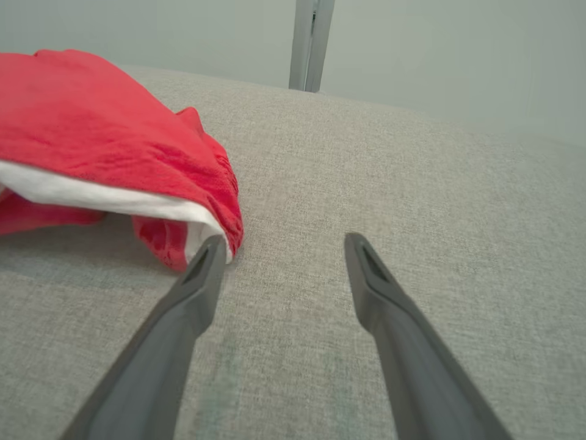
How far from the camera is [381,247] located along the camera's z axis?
0.185m

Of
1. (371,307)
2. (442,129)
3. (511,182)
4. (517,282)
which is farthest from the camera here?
(442,129)

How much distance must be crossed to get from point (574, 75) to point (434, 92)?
262 mm

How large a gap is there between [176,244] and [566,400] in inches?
7.73

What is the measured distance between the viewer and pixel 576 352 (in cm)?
15.8

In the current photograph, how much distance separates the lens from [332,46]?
2.051 feet

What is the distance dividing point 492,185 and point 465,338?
6.07 inches

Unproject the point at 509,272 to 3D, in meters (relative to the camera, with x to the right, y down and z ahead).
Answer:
(0.131, 0.032, 0.188)

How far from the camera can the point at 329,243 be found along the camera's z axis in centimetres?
18.1

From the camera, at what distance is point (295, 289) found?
0.516 feet

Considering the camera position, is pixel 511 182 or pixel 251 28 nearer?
pixel 511 182

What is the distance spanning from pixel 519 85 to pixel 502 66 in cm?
6.1

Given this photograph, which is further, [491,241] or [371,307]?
[491,241]

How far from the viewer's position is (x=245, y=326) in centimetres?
14.1

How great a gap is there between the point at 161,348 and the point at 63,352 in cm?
9.6

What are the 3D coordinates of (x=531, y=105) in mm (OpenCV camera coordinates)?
(507, -244, 654)

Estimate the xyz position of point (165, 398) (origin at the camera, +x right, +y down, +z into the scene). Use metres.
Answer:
(-0.027, 0.038, 0.062)

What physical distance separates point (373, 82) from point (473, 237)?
559 millimetres

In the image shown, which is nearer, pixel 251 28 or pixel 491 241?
pixel 491 241

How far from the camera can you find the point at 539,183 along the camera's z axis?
0.268m

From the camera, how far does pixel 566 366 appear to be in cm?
15.2

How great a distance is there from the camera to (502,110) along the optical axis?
669 millimetres

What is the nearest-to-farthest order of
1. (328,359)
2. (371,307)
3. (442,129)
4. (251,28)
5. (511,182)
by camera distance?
(371,307) → (328,359) → (511,182) → (442,129) → (251,28)
